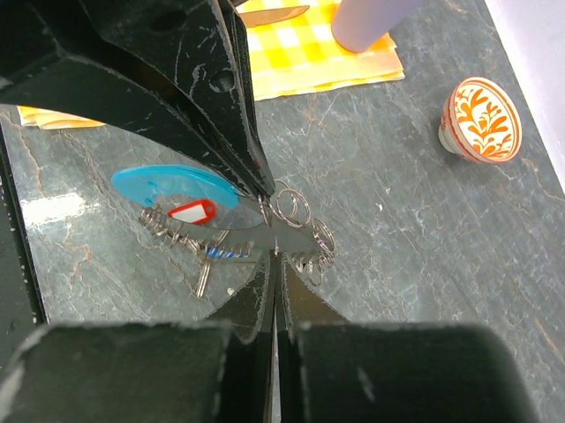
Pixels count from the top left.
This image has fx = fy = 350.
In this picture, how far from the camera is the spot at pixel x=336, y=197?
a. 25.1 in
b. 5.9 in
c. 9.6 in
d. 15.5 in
d
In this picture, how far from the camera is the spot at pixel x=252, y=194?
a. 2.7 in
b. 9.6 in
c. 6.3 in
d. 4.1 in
c
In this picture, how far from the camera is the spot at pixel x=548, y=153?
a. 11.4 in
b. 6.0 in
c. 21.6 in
c
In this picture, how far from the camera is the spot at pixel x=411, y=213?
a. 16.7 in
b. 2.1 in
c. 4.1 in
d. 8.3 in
a
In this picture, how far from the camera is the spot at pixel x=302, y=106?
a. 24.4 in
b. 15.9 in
b
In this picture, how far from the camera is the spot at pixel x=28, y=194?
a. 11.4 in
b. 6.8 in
a
